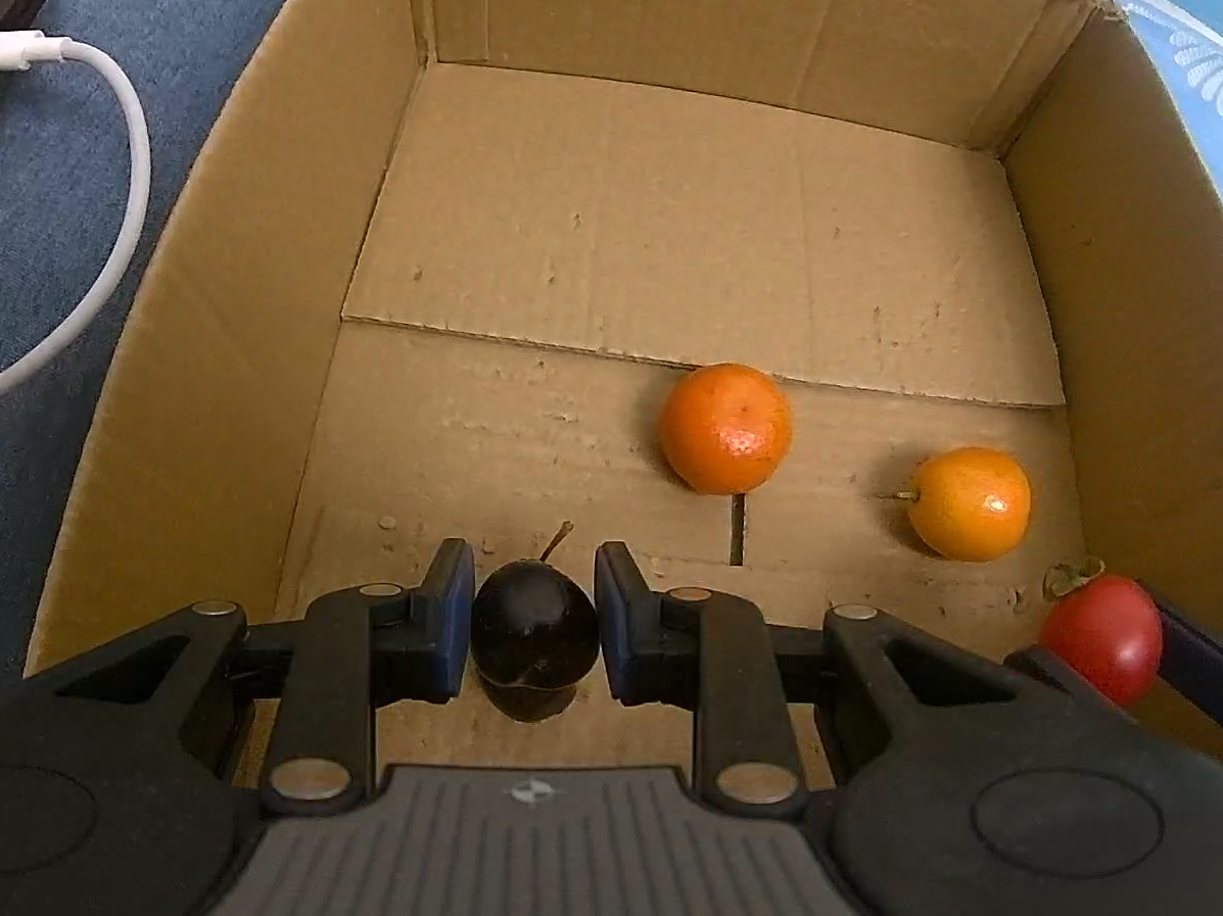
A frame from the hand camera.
[request] Before the grasp: does the orange at (725, 418) fit within a 8 cm grip aperture?
[reply] Yes.
[request] Depth to the orange at (725, 418), please. Use cm.
[reply] 20.6 cm.
[request] which one closer to camera, the cardboard box at (561, 137) or the red fruit at (1100, 630)?
[reply] The red fruit.
